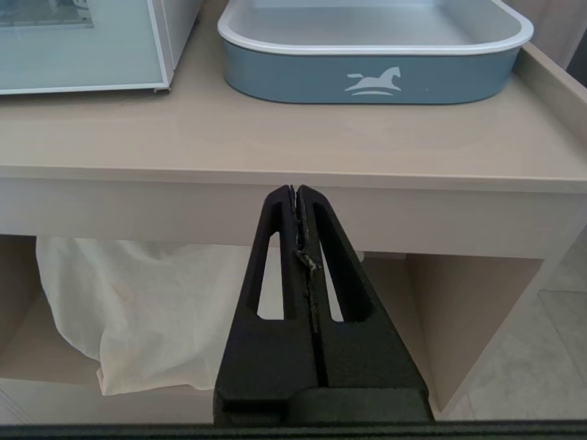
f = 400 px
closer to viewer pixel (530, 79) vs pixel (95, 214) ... pixel (95, 214)
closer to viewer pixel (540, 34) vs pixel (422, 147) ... pixel (422, 147)
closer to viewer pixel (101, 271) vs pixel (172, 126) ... pixel (172, 126)
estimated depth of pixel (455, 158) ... 13.9 inches
